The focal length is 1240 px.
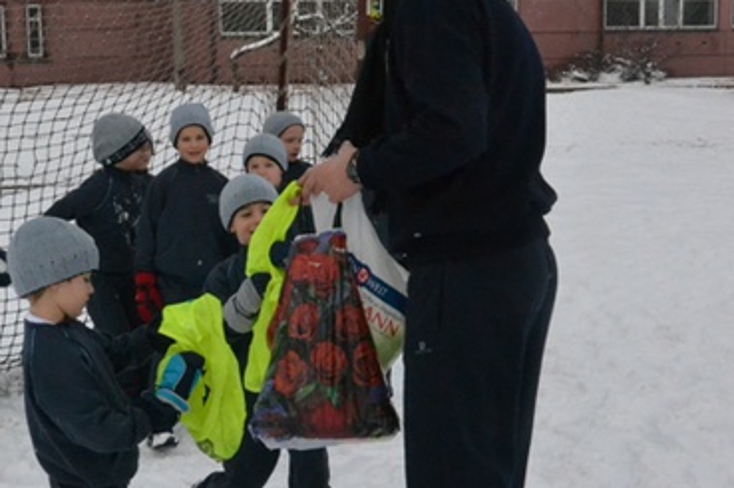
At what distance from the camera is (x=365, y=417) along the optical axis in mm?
3008

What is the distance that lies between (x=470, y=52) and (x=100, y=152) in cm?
342

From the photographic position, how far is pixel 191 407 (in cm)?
332

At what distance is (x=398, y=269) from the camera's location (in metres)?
3.00

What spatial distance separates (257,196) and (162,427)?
109cm

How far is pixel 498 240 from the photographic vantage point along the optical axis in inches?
106

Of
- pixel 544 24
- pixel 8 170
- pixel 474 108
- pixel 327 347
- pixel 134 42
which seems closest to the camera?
pixel 474 108

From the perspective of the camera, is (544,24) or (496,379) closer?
(496,379)

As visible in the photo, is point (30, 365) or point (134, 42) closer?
point (30, 365)

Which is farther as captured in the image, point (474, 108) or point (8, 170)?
point (8, 170)

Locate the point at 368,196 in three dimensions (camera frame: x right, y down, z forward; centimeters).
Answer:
(0, -11, 290)

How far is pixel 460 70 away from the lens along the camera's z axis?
2565 mm

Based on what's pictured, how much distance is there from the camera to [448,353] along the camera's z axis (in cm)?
269

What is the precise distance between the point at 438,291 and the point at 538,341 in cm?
32

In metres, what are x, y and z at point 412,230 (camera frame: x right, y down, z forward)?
(0.10, -0.03, 2.72)

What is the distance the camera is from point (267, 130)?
19.8 feet

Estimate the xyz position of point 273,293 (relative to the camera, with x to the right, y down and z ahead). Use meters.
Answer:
(-0.25, 0.13, 3.28)

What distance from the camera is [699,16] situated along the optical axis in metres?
31.1

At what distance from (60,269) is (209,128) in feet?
8.75

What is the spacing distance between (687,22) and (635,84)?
3471mm

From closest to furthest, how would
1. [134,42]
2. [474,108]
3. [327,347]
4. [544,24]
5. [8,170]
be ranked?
[474,108] → [327,347] → [134,42] → [8,170] → [544,24]

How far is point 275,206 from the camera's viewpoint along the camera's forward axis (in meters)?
3.36

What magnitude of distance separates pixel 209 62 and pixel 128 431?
21.2ft
